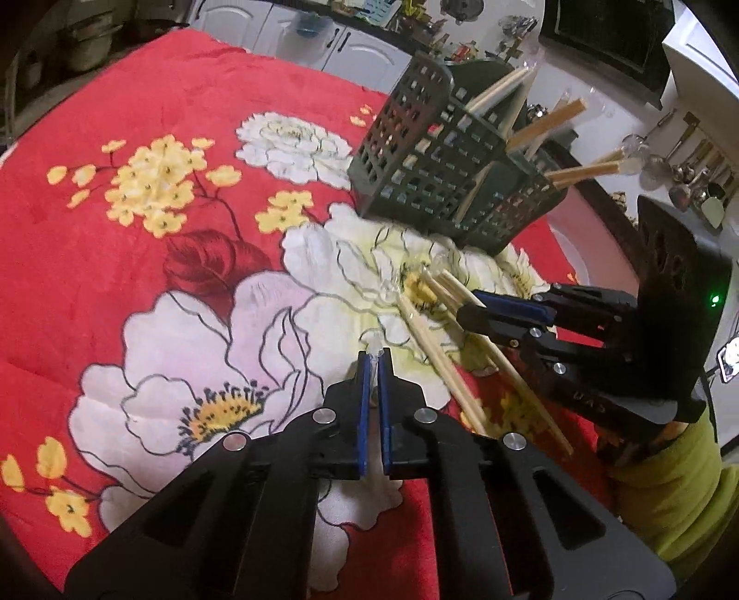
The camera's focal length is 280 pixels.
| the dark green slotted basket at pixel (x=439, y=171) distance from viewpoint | 7.3 inches |
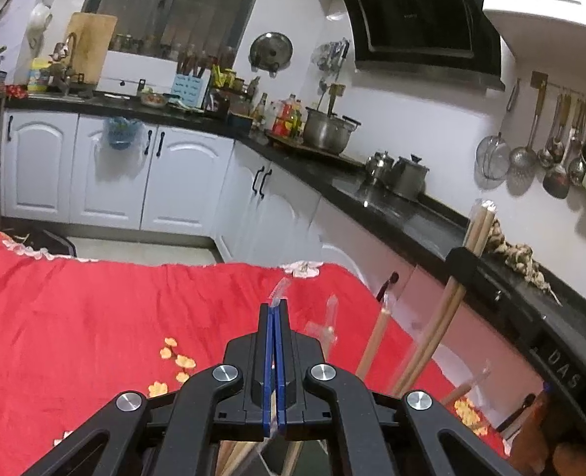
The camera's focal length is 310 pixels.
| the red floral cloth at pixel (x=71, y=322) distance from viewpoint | 11.7 inches |
